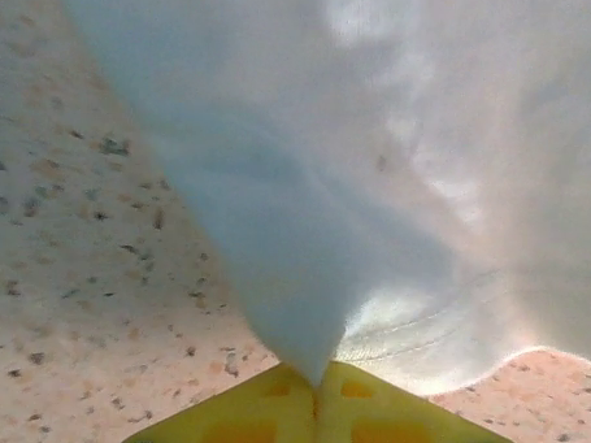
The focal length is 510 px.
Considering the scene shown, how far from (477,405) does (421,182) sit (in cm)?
6.5

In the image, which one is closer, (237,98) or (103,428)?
(237,98)

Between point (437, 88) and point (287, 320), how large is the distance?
58 millimetres

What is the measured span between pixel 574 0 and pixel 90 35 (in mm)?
93

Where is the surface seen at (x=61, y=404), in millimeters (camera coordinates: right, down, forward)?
(-55, 43, 121)

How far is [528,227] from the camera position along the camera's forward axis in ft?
0.370

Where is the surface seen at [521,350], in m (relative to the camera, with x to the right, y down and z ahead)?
(0.056, 0.032, 0.123)

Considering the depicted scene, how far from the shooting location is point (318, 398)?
0.253 ft

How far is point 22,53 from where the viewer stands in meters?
0.094

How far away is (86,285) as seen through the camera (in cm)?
11.2

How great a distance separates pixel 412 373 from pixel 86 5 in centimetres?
10.3

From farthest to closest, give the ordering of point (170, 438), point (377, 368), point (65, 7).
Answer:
1. point (377, 368)
2. point (65, 7)
3. point (170, 438)

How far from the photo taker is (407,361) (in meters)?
0.116

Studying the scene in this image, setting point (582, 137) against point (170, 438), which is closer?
point (170, 438)

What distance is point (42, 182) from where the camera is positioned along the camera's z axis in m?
0.103

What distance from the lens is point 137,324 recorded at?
0.380 ft

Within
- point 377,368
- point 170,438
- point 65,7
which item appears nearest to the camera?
point 170,438

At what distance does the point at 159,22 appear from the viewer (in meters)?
0.093

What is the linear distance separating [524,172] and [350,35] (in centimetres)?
4.8

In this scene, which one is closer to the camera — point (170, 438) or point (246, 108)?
point (170, 438)

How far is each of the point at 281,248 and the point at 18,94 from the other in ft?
0.194

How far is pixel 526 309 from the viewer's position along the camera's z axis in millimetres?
120

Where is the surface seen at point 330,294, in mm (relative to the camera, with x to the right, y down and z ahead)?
(8, 15, 108)
